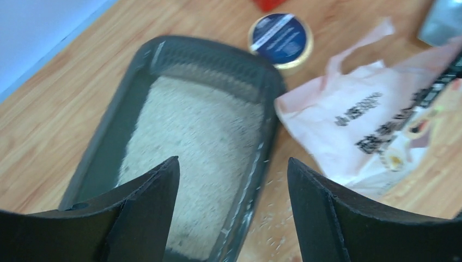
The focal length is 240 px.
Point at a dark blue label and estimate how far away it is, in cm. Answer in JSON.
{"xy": [279, 37], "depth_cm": 39.2}
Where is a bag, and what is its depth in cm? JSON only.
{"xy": [347, 114], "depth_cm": 27.9}
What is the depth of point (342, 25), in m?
0.428
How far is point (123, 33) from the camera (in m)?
0.469
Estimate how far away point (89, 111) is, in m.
0.445
